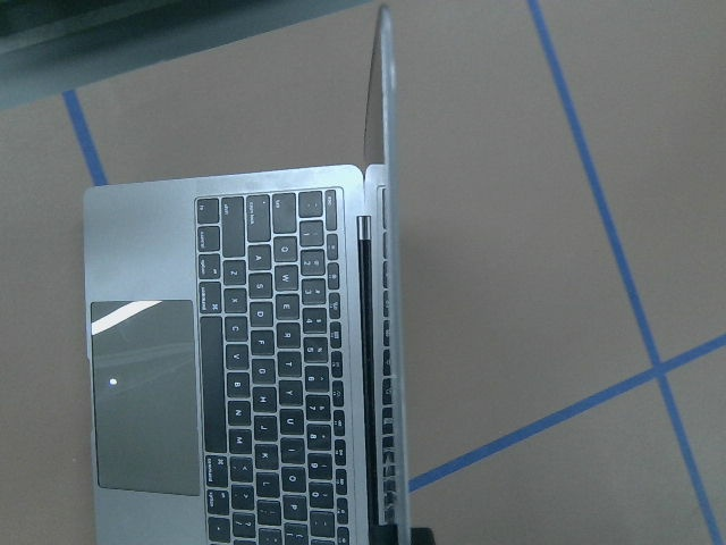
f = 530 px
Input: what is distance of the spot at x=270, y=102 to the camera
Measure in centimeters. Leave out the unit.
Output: 42.7
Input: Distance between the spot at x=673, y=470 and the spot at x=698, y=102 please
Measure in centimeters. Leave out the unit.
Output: 35.4
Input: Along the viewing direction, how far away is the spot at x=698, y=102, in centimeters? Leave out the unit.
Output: 51.4
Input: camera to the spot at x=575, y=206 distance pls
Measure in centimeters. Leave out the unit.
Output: 48.1
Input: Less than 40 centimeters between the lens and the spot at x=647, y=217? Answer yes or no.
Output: No.
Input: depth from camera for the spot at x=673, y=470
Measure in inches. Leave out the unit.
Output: 19.1
